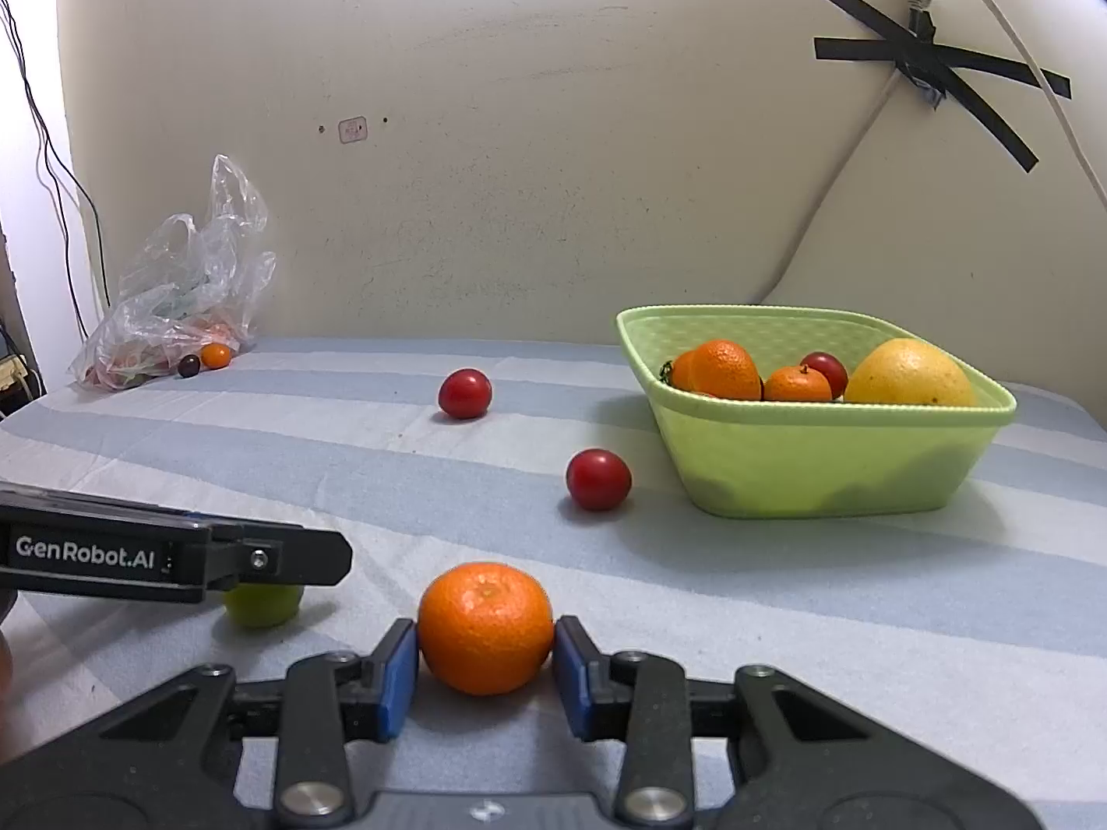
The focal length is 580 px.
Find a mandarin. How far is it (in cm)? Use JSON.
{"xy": [486, 638], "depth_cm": 12.4}
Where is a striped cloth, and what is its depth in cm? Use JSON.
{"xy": [848, 619], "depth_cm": 15.4}
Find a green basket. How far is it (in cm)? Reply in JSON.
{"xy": [840, 471], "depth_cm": 18.2}
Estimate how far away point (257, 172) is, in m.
0.53
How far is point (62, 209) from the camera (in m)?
0.66
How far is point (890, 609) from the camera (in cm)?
15.2
